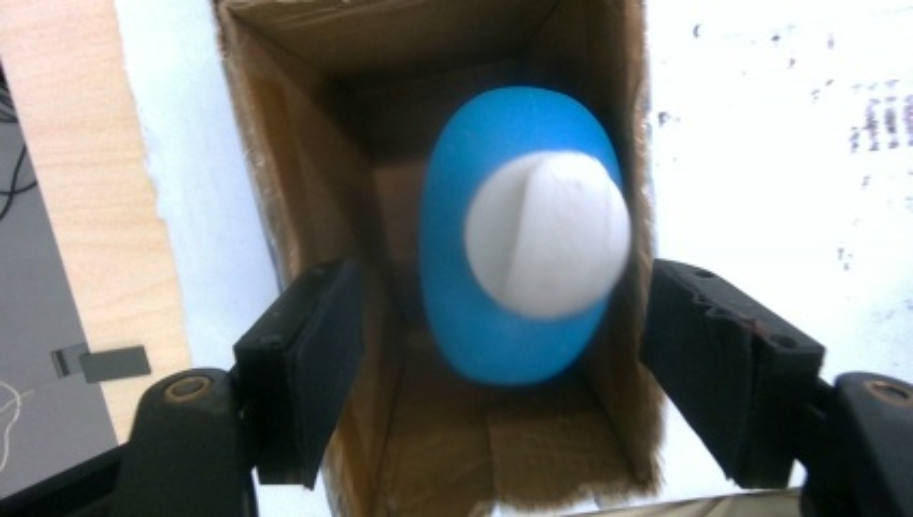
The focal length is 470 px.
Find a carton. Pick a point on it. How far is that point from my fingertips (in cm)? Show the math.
Where the fingertips would meet: pixel (499, 286), depth ≈ 11.2 cm
Carton: pixel (371, 48), depth ≈ 16.8 cm
Forward = object depth - fingertip depth = 16.8 - 11.2 = 5.6 cm
Right of the fingertips ≈ -4.1 cm
Down from the fingertips ≈ -8.2 cm
Distance = √(forward² + right² + down²) = √(5.6² + (-4.1)² + (-8.2)²) = 10.7 cm
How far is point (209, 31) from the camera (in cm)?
26.3
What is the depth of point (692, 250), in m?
0.291
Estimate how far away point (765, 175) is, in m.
0.282
